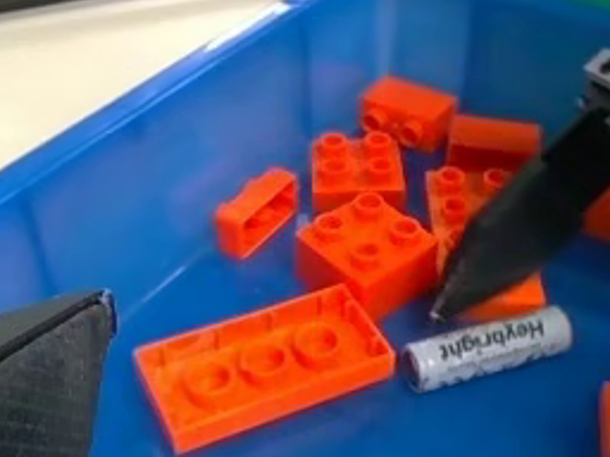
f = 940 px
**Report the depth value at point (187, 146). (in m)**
I'd estimate 0.267 metres.

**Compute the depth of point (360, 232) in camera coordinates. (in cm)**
Point (360, 232) sits about 26.8 centimetres away.

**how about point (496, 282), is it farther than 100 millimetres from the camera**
yes

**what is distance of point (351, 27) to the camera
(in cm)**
Looks like 32.3 centimetres.

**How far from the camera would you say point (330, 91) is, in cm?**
I'd estimate 32.2 centimetres.

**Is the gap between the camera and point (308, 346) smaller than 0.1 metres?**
no

